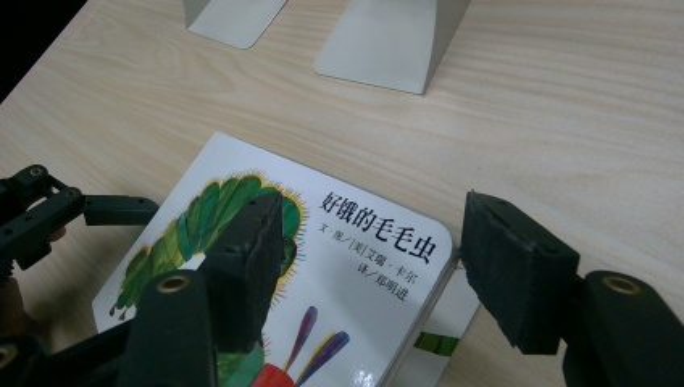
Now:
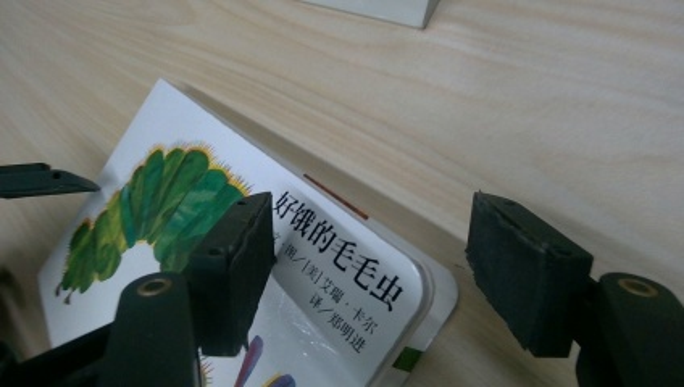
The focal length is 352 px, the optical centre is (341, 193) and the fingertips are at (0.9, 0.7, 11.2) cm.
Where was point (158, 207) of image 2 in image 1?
[214, 224]
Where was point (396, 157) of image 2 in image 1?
[410, 185]
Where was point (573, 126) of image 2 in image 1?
[536, 158]
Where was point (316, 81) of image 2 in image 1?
[342, 132]
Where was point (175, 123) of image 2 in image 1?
[229, 160]
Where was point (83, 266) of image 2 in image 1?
[138, 286]
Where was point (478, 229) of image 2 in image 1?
[470, 228]
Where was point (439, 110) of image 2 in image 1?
[440, 150]
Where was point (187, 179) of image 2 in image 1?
[242, 199]
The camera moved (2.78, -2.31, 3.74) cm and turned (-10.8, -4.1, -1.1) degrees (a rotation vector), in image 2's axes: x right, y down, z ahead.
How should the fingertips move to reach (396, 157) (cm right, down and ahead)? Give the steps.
Same point in image 1: (410, 185)
Lens distortion: small
Corrected for the turn = (410, 185) rotated by (10.8, 4.1, 1.1) degrees = (439, 118)
Disparity in x = 439 - 396 = 43 px
Pixels from centre = 439 - 341 = 98 px
Depth = (focal length * move right - pixels from centre * move ahead) / disparity = (352 * 2.78 - 98 * 3.74) / 43 = (978.56 - 366.52) / 43 = 612.04 / 43 = 14.2 cm
Right of the camera = (x - centre x) * depth / focal length = (396 - 341) * 14.2 / 352 = 2.2 cm
Down from the camera = (y - centre y) * depth / focal length = (157 - 193) * 14.2 / 352 = -1.5 cm
From the fingertips = (right, down, depth) - fingertips = (2.2, -1.5, 14.2) - (0.9, 0.7, 11.2) = (1.3, -2.2, 3.0) cm
Would closing now pinch that exact spot? no
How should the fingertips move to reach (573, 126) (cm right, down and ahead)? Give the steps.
Same point in image 1: (536, 158)
Lens distortion: small
Corrected for the turn = (536, 158) rotated by (10.8, 4.1, 1.1) degrees = (580, 90)
Disparity in y = 90 - 126 = -36 px
Pixels from centre = 90 - 193 = -103 px
Depth = (focal length * move down - pixels from centre * move ahead) / disparity = (352 * (-2.31) - (-103) * 3.74) / (-36) = (-813.12 - (-385.22)) / (-36) = -427.9 / (-36) = 11.9 cm
Right of the camera = (x - centre x) * depth / focal length = (573 - 341) * 11.9 / 352 = 7.8 cm
Down from the camera = (y - centre y) * depth / focal length = (126 - 193) * 11.9 / 352 = -2.3 cm
From the fingertips = (right, down, depth) - fingertips = (7.8, -2.3, 11.9) - (0.9, 0.7, 11.2) = (6.9, -3.0, 0.7) cm
Would closing now pinch that exact spot? no
